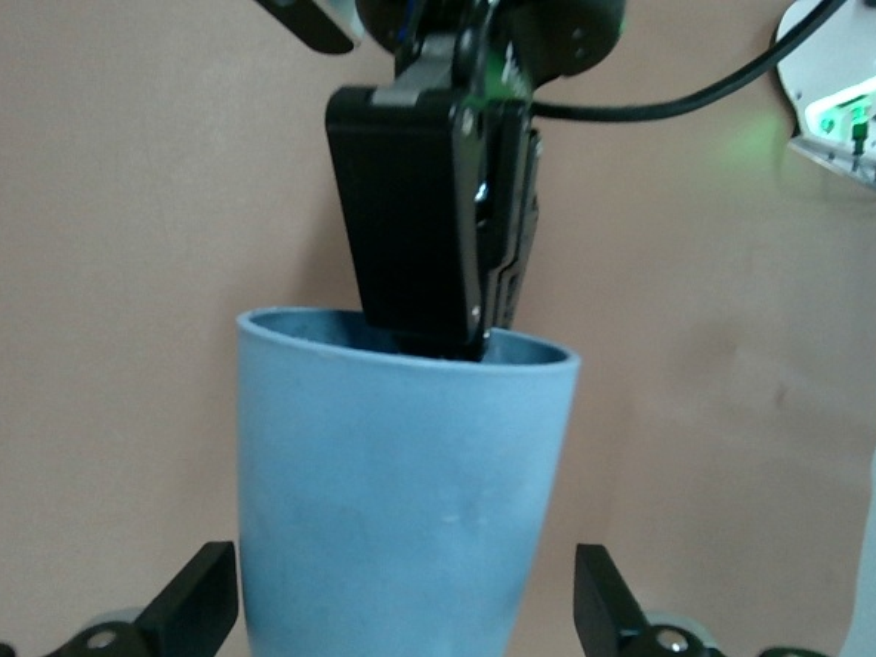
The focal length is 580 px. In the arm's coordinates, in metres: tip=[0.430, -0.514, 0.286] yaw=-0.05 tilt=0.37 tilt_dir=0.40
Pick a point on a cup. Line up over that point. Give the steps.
Cup: pixel (398, 472)
Going straight down, the gripper lands at: (405, 578)
Error right in the picture ≈ -0.015 m
Error up in the picture ≈ 0.036 m
Picture right, in the arm's axes = (cos(yaw), sin(yaw)) = (cos(-0.05), sin(-0.05)) = (0.999, -0.050)
Picture up, in the arm's axes = (-sin(yaw), cos(yaw)) = (0.050, 0.999)
Move = error right × picture right + error up × picture up = -0.015 × (0.999, -0.050) + 0.036 × (0.050, 0.999) = (-0.013, 0.037) m
Target = tip + move = (0.430, -0.514) + (-0.013, 0.037) = (0.417, -0.477) m
Distance to move = √((-0.013)² + 0.037²) = 0.039 m
Lined up before the move (within 0.02 m)? 0.039 ≥ 0.02, so no
